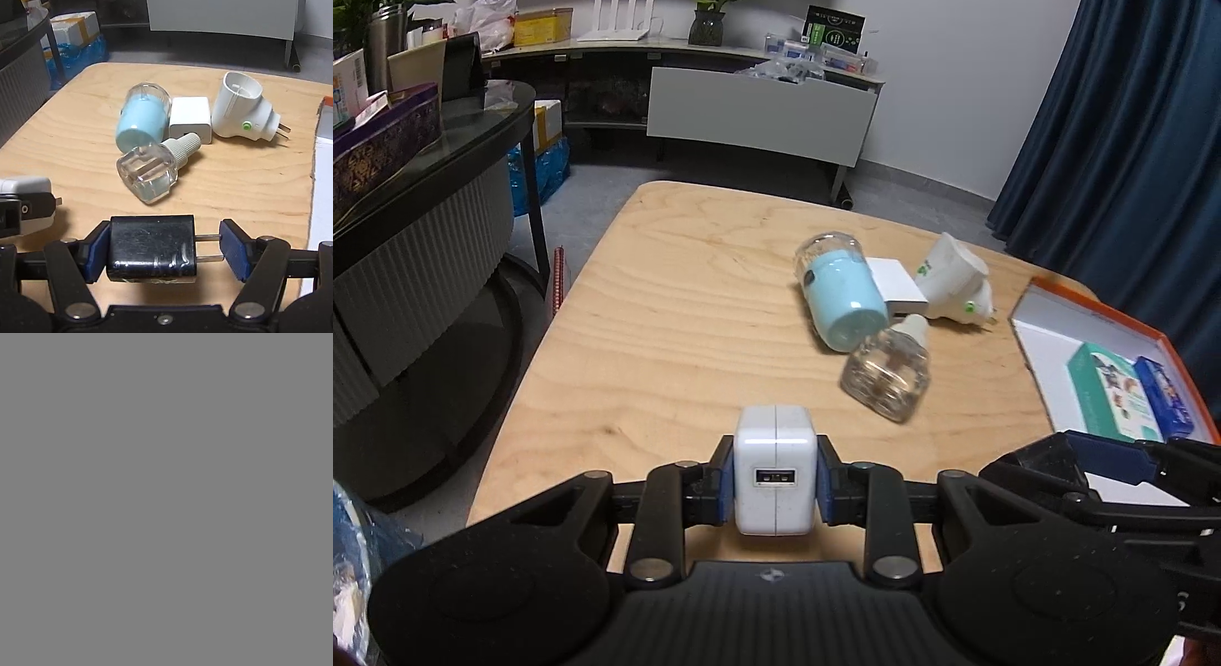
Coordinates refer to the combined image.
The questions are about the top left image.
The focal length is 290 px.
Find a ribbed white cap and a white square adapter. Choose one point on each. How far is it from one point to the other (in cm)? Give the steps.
Ribbed white cap: at (184, 149), depth: about 24.9 cm
White square adapter: at (189, 120), depth: about 27.3 cm
Gap across the image: about 2.9 cm
Depth gap = 27.3 - 24.9 = 2.4 cm
Straight-line distance = sqrt(gap across the image^2 + depth gap^2) = sqrt(2.9^2 + 2.4^2) = 3.8 cm
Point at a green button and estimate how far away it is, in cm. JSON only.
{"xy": [247, 126], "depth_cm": 25.6}
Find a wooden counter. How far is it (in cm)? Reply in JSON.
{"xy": [86, 134], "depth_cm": 31.5}
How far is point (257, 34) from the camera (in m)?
1.020
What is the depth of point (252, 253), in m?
0.097
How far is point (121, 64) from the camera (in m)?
0.446
